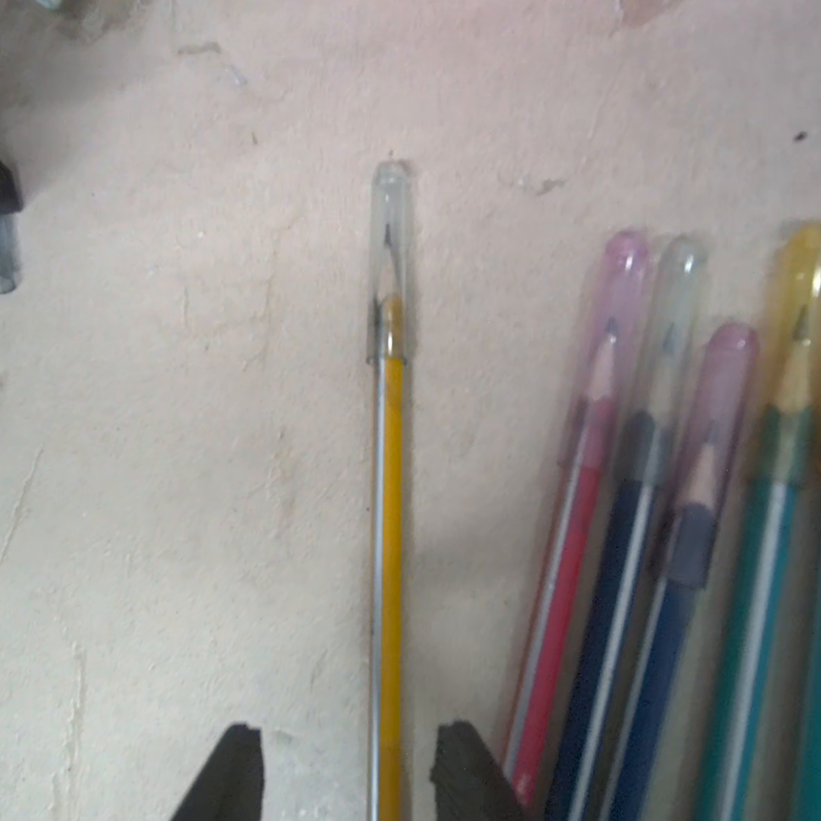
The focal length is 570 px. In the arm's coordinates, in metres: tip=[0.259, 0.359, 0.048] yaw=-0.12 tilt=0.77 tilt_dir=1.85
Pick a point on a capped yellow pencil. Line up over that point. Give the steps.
Capped yellow pencil: at (391, 599)
Spot straight below the gripper: (399, 730)
Offset right in the image ≈ -0.001 m
Offset up in the image ≈ 0.025 m
Image right, in the arm's axes = (cos(yaw), sin(yaw)) = (cos(-0.12), sin(-0.12)) = (0.993, -0.120)
Image up, in the arm's axes = (-sin(yaw), cos(yaw)) = (0.120, 0.993)
Move = offset right × image right + offset up × image up = -0.001 × (0.993, -0.120) + 0.025 × (0.120, 0.993) = (0.002, 0.025) m
New position = tip + move = (0.259, 0.359) + (0.002, 0.025) = (0.261, 0.384) m
Length of the move = √(0.002² + 0.025²) = 0.025 m
Lined up to begin with (within 0.02 m)? 0.025 ≥ 0.02, so no
